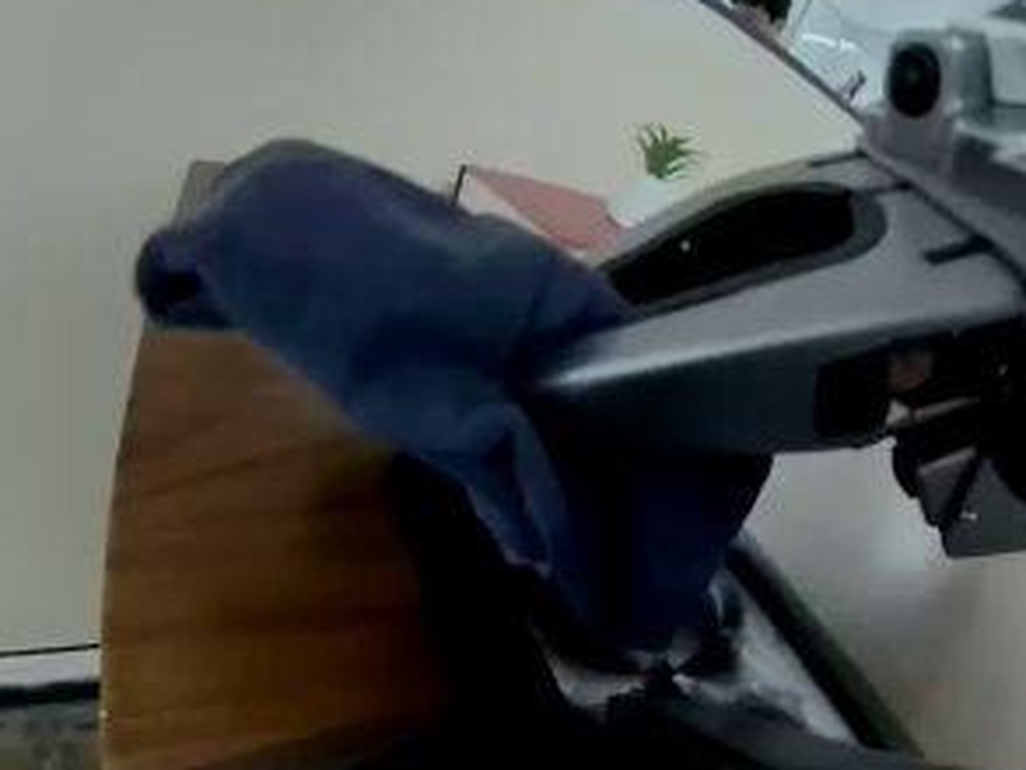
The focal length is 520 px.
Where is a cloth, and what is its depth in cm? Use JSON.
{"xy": [397, 299], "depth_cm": 8.4}
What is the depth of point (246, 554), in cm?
12.3
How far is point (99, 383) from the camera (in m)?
0.393
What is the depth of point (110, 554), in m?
0.107
